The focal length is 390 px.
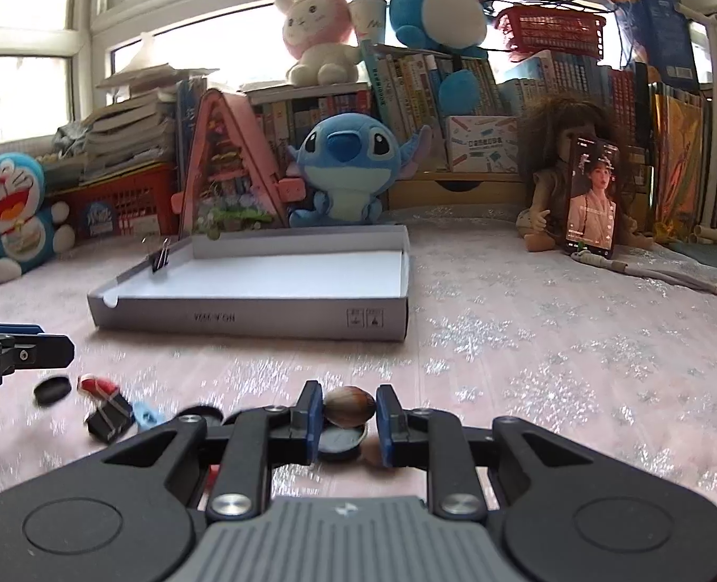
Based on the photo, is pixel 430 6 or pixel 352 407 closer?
pixel 352 407

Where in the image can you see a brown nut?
[349,407]

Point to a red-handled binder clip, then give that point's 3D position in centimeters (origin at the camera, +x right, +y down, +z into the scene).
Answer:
(107, 416), at (-15.4, 7.7, 19.8)

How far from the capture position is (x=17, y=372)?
251 mm

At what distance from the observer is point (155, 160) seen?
60.3cm

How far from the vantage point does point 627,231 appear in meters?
0.47

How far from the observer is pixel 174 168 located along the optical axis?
65.0 cm

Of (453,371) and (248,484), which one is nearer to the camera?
(248,484)

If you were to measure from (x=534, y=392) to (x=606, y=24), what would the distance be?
0.75m

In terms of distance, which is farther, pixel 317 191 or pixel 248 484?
pixel 317 191

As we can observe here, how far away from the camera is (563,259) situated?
0.45 metres

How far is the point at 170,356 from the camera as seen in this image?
28.4 centimetres

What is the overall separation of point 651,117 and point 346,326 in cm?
70.0

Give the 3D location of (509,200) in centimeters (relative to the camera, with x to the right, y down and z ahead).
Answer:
(25.5, -15.3, 61.8)

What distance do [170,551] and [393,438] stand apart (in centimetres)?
6.0

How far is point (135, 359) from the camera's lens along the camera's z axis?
27.9 centimetres

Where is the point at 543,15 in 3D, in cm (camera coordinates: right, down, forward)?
(34.4, -50.9, 53.5)

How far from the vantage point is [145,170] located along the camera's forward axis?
614 millimetres

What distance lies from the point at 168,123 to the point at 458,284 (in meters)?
0.57
